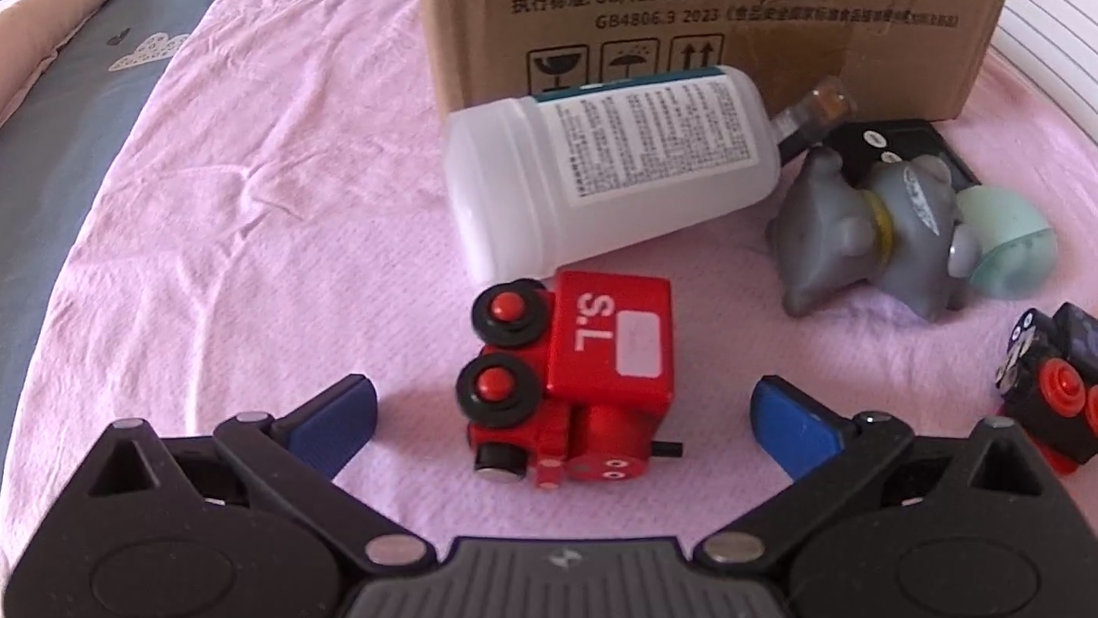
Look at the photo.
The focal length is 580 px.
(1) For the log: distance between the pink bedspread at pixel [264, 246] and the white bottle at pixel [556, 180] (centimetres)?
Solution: I get 12.3 cm.
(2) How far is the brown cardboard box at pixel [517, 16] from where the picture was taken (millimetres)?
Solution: Depth: 162 mm.
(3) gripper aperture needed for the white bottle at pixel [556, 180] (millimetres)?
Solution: About 40 mm, judging by the image.
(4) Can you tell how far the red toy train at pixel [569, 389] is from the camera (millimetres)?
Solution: 125 mm from the camera.
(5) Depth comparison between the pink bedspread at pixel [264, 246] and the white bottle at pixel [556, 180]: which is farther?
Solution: The pink bedspread, I'd say.
